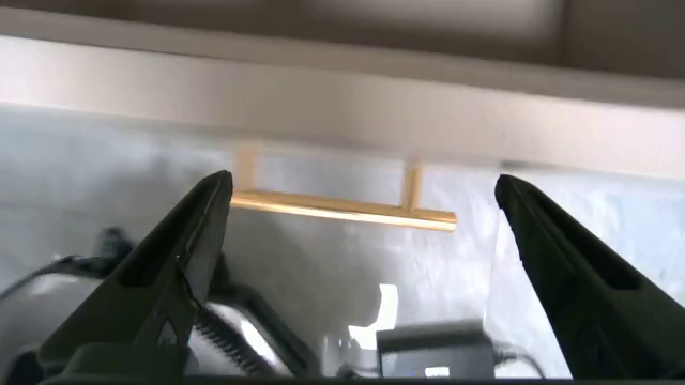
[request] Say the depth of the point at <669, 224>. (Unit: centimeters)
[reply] I'd estimate 63.1 cm.
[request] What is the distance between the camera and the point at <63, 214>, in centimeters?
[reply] Roughly 64.1 cm.
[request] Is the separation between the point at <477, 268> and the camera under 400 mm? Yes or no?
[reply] no
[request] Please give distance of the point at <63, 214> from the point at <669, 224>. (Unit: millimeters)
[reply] Approximately 1107 mm.
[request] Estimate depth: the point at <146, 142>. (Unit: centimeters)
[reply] Looks like 63.2 cm.
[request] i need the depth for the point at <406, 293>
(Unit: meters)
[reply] Estimated at 0.645 m.
